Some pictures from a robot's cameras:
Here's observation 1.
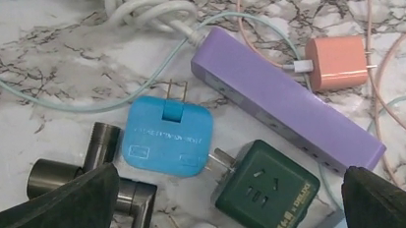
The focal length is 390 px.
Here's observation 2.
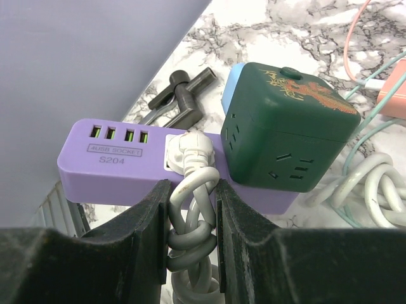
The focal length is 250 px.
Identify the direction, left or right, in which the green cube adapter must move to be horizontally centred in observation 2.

left

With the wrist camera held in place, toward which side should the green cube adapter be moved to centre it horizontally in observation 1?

left

